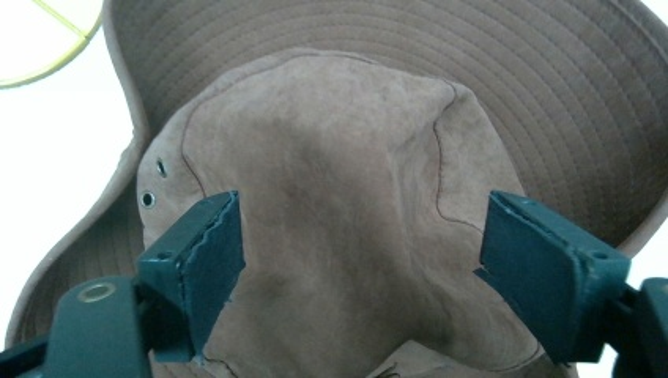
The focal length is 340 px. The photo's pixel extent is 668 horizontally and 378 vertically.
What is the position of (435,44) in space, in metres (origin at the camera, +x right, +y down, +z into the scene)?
(0.070, -0.098, 0.233)

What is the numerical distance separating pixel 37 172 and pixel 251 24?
0.18 meters

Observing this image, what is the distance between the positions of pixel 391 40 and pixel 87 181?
9.05 inches

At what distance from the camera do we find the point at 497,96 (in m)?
0.23

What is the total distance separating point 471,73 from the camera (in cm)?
23.1

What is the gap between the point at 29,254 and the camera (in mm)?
230

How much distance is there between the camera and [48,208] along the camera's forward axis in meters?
0.23

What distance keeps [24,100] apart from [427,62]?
0.28 metres

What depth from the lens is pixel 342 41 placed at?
235mm

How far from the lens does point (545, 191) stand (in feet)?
0.73

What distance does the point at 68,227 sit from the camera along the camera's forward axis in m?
0.23

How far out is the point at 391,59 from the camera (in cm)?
23.4

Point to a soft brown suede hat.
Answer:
(347, 197)

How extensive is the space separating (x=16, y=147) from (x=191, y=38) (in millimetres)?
143

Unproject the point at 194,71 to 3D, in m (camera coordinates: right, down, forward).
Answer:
(-0.095, -0.080, 0.233)
